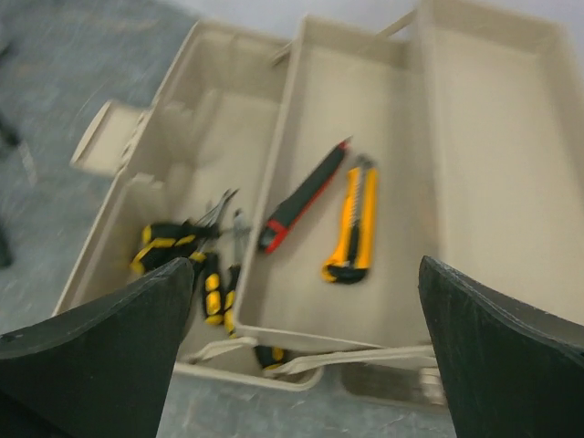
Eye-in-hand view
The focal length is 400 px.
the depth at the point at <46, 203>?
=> approx. 46.7 cm
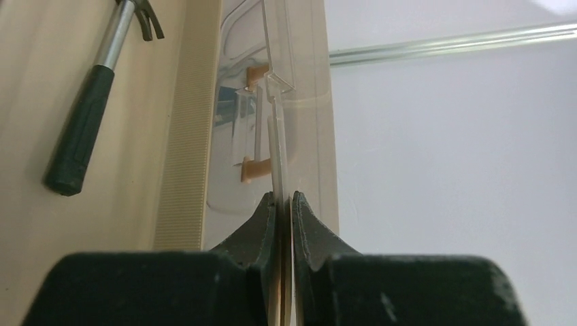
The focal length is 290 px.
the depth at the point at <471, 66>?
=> approx. 64.7 cm
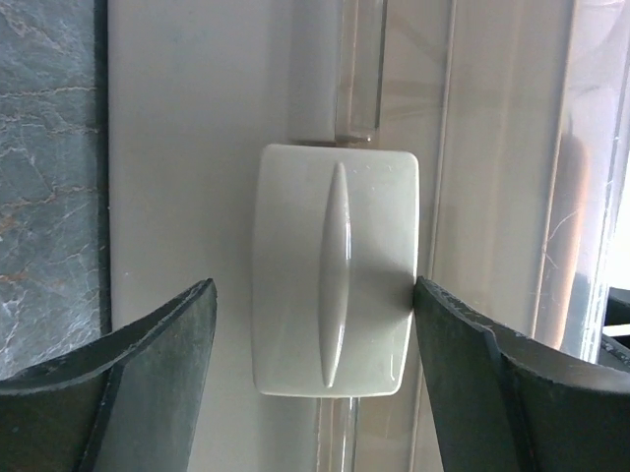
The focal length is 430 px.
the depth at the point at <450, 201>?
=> approx. 17.5 cm
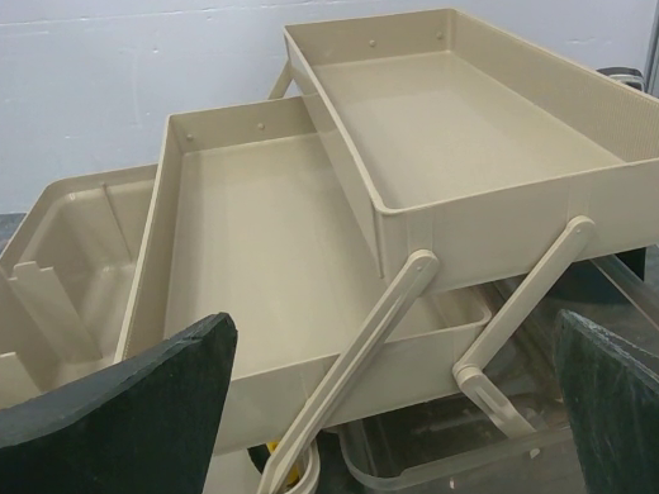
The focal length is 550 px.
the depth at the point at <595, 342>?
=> approx. 11.3 cm
